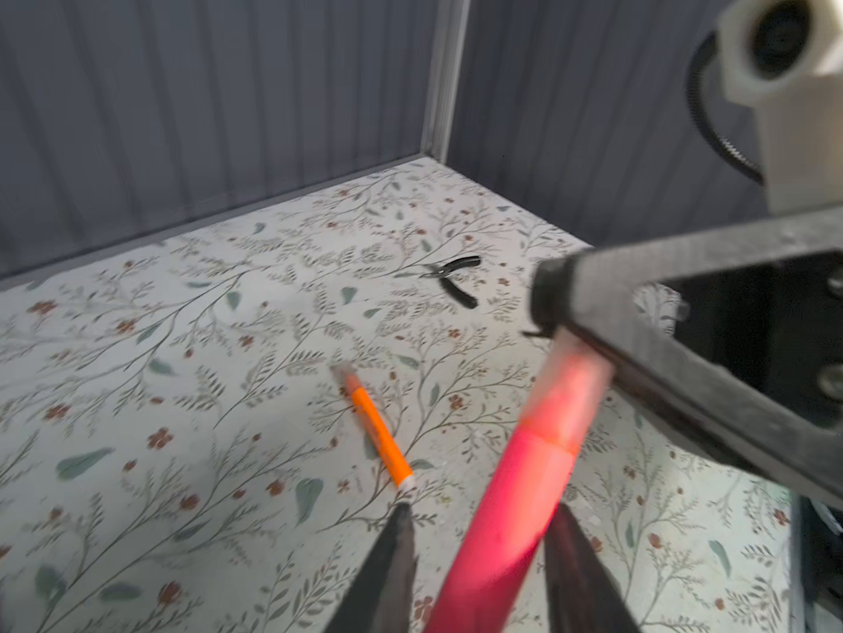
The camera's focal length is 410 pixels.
> If a person carried the orange pen at (379, 427) to the red pen at (500, 515), would they be moving it farther from the camera or closer to the camera?
closer
> In the camera image, which side of the gripper is the orange pen at (379, 427) on: left or right?
left
